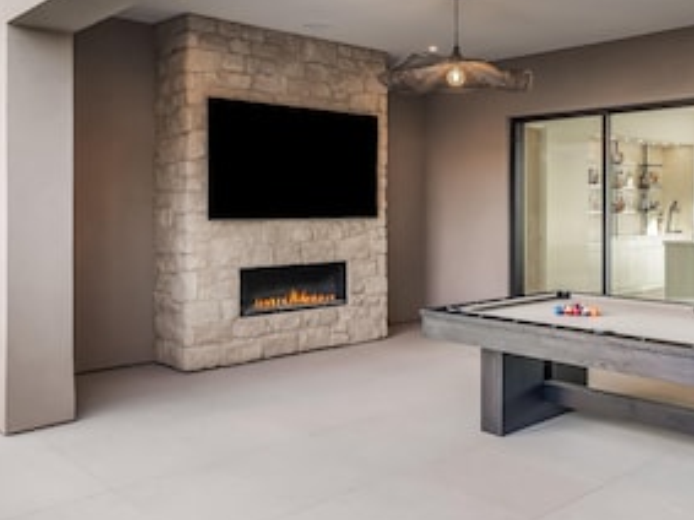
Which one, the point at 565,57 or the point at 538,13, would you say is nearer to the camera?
the point at 538,13

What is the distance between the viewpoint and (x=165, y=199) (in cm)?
706

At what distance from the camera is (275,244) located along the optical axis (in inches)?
286

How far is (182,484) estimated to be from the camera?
419 centimetres

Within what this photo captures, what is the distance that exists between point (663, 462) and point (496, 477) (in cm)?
98

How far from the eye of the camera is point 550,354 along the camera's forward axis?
4059mm

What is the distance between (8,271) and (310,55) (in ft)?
11.6

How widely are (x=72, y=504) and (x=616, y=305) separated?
3473 mm

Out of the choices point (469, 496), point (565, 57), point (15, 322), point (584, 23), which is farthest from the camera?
point (565, 57)

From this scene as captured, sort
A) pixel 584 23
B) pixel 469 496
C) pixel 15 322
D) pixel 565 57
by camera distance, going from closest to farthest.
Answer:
pixel 469 496, pixel 15 322, pixel 584 23, pixel 565 57

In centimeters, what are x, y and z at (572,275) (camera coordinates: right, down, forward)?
(248, 17, 789)

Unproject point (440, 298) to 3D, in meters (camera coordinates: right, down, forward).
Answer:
(1.19, 0.45, 9.16)

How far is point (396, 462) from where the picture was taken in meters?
4.34

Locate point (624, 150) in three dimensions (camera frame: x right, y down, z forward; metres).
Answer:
(2.87, -1.12, 7.26)

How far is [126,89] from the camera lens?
698 cm

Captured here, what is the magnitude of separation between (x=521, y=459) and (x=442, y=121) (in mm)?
5459

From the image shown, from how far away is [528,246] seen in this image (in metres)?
8.17

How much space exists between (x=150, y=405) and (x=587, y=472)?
321 cm

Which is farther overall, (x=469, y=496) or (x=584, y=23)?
(x=584, y=23)

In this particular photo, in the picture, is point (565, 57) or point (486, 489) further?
point (565, 57)

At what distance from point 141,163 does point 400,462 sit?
4.06 m

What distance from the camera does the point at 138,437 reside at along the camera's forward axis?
16.5 ft

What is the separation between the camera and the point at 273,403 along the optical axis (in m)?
5.71
